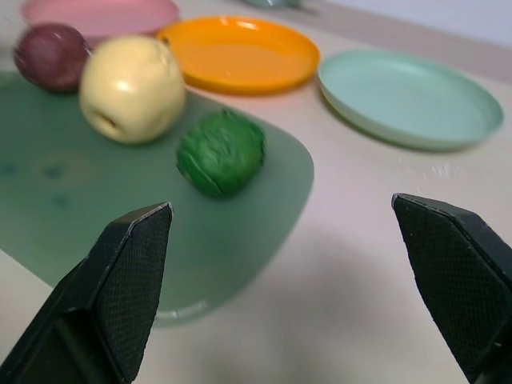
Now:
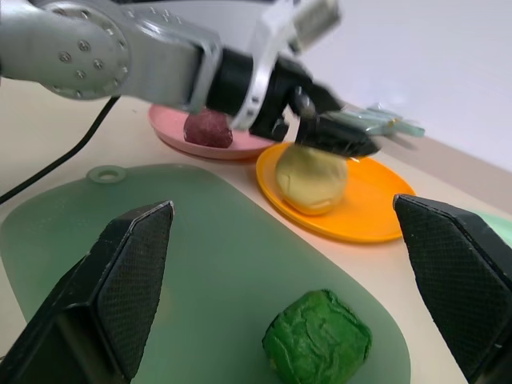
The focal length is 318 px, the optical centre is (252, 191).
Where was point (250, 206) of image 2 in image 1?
hidden
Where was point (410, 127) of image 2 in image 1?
out of view
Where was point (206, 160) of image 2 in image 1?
hidden
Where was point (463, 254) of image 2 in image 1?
on the gripper
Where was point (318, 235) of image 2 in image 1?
[226, 93]
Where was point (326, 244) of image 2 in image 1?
[234, 99]
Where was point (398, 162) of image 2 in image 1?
[302, 27]
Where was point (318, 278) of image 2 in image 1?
hidden
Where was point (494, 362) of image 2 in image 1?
on the gripper
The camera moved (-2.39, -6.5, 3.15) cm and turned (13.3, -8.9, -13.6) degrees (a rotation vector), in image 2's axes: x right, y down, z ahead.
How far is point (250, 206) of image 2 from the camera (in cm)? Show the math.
Same point in image 1: hidden, so can't triangulate
Estimated depth ≈ 32.7 cm
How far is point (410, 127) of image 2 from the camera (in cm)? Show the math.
Same point in image 1: out of view, so can't triangulate
Estimated depth ≈ 57.7 cm
